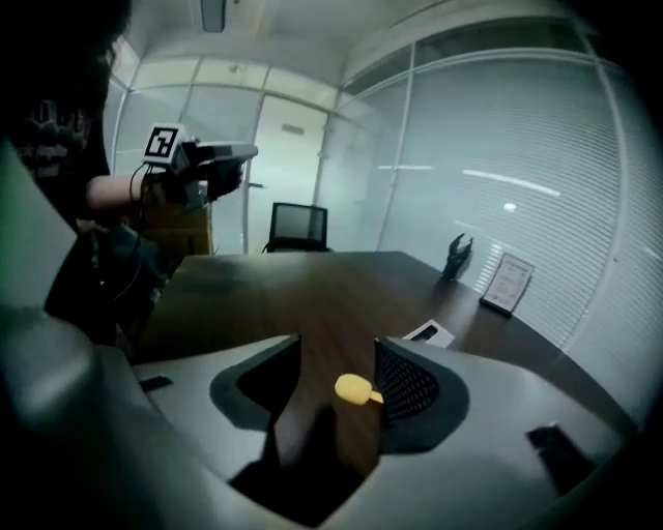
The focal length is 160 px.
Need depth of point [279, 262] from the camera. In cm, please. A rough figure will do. roughly 53 cm
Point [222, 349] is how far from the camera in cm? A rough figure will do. roughly 20 cm
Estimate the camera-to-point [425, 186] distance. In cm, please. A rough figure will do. roughly 83 cm
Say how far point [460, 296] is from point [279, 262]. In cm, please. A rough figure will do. roughly 72 cm
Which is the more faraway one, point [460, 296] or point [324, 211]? point [324, 211]
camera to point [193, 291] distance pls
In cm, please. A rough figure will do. roughly 30 cm
